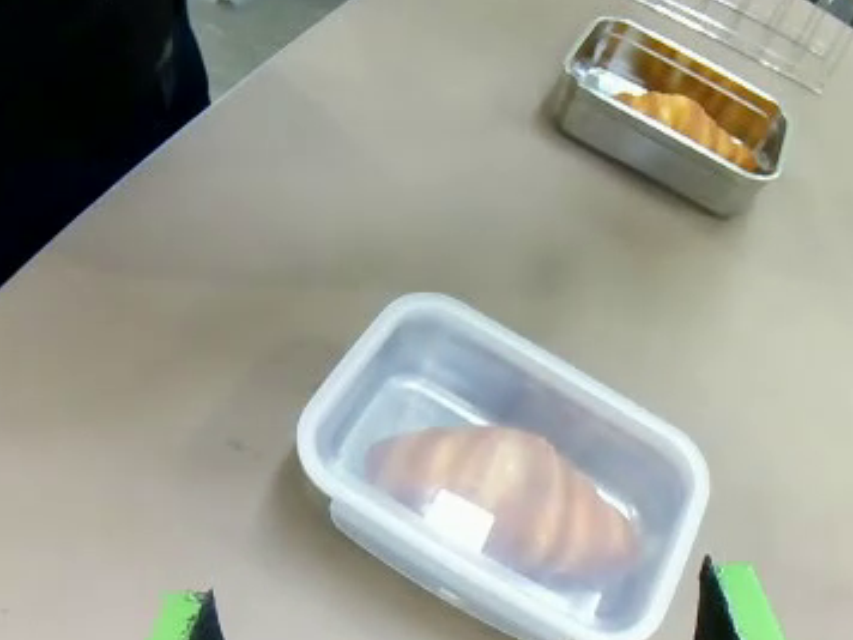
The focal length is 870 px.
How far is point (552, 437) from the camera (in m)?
0.473
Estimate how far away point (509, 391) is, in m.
0.473
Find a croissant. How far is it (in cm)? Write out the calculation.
Position in the image: (554, 528)
Edge pixels: (412, 434), (629, 565)
Apparent size = sqrt((629 - 412)**2 + (565 - 434)**2) = 253 px
Physical size ~ 13.4 cm
Depth = focal length * physical size / apparent size = 870 * 13.4 / 253 = 46.1 cm
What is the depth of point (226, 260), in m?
0.520
